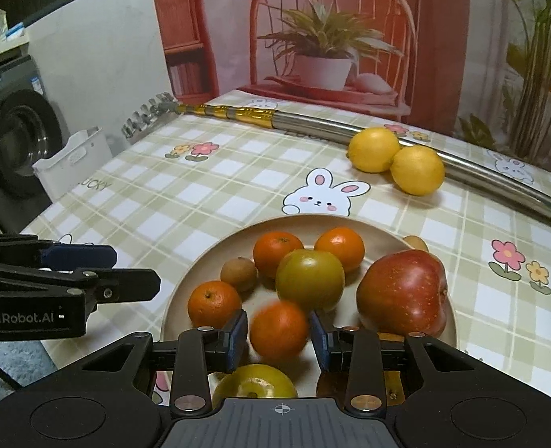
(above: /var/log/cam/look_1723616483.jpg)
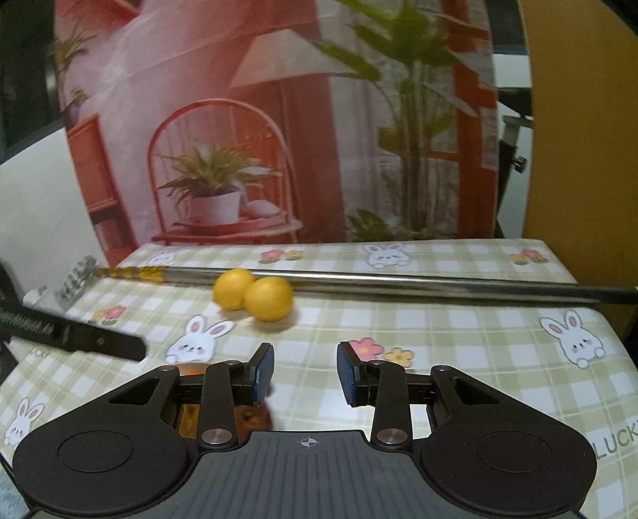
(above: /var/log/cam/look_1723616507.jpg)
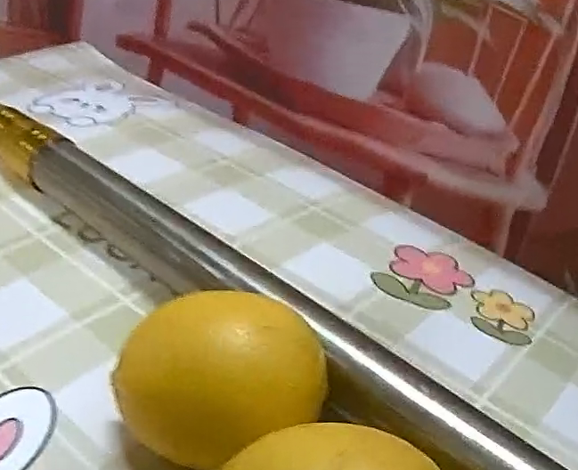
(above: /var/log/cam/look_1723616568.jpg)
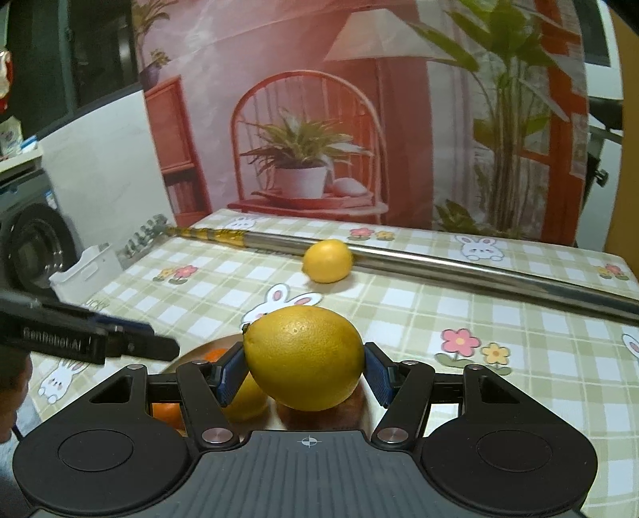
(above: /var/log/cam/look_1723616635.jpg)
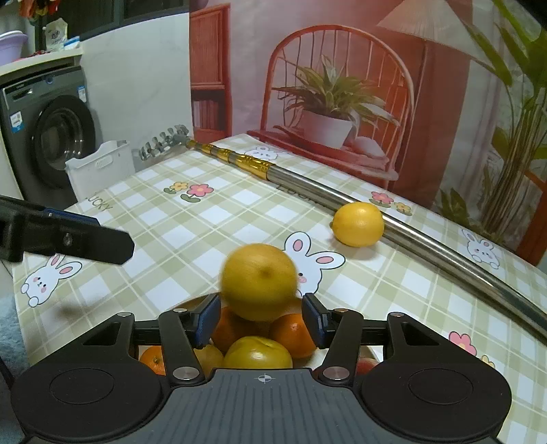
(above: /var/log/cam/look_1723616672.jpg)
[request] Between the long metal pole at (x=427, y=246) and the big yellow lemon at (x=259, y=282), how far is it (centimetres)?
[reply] Around 24.6cm
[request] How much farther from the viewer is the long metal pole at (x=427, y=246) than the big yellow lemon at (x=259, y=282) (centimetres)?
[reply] Around 13.4cm
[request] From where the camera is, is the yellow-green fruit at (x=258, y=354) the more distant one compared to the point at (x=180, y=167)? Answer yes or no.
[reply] No
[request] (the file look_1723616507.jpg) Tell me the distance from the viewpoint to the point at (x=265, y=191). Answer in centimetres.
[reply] Around 71.2cm
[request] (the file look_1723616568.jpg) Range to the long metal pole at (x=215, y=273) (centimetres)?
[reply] Around 24.4cm
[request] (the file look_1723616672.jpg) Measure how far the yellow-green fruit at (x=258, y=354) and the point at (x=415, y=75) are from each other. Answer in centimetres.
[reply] Around 61.0cm
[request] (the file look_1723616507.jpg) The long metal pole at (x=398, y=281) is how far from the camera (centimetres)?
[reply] Around 36.3cm
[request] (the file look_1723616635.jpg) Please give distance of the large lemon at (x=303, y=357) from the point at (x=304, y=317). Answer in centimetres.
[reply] Around 1.9cm
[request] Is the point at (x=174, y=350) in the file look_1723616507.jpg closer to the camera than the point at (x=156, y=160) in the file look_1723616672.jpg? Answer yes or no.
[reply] Yes
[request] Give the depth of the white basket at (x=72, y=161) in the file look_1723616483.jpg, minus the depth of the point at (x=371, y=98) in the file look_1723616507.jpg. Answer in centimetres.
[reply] 41.8cm
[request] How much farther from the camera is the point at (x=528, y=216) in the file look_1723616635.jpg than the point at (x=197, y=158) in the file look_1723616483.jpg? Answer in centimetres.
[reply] 12.6cm
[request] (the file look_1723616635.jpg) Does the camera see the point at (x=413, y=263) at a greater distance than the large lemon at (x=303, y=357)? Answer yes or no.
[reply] Yes
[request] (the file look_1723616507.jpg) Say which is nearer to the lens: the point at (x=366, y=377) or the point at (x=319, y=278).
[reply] The point at (x=366, y=377)
